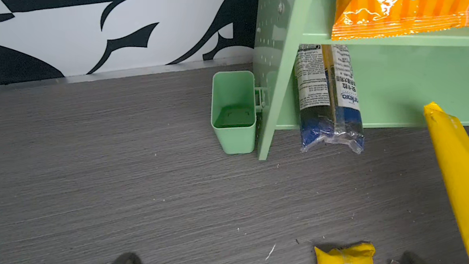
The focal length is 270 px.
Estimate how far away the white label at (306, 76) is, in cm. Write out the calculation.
Real size ≈ 3.9 cm
Edges: (296, 78), (325, 73)
Size in the image = √((325 − 296)² + (78 − 73)²) = 29 px
Depth = focal length × real size / size in the image = 270 × 3.9 / 29 = 36.3 cm
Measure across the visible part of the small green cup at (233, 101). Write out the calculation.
Real size ≈ 12.2 cm
Edges: (233, 71), (233, 153)
Size in the image = 153 − 71 = 82 px
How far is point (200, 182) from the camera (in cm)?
42.7
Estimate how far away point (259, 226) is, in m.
0.405
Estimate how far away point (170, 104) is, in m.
0.487
